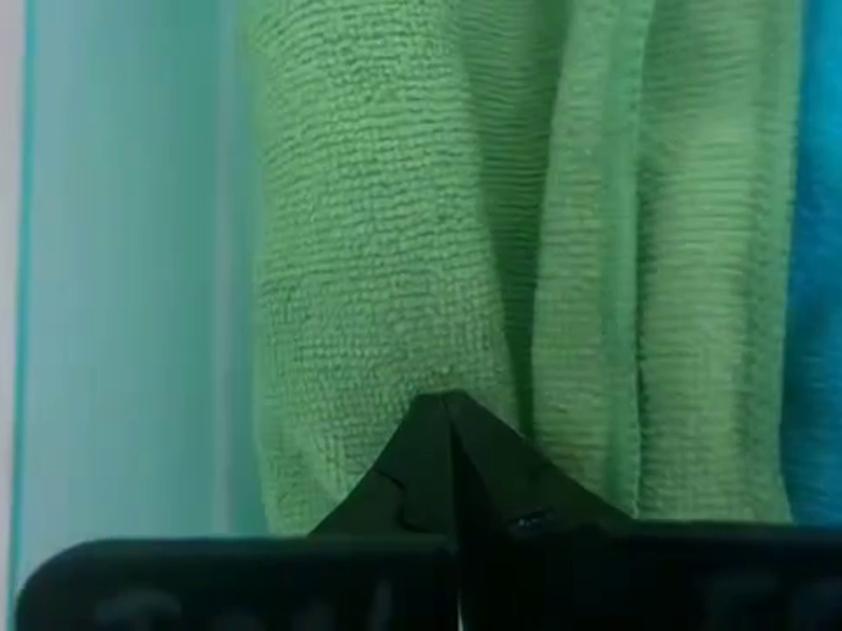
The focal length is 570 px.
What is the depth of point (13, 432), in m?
0.155
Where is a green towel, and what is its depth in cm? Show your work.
Pixel: (527, 160)
Opposite edges: (258, 266), (784, 266)
Span in the image = 784 - 258 = 526 px
Physical span ~ 10.9 cm
Depth = focal length * physical span / span in the image = 570 * 10.9 / 526 = 11.8 cm
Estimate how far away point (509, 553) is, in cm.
6.2
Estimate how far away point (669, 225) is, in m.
0.119
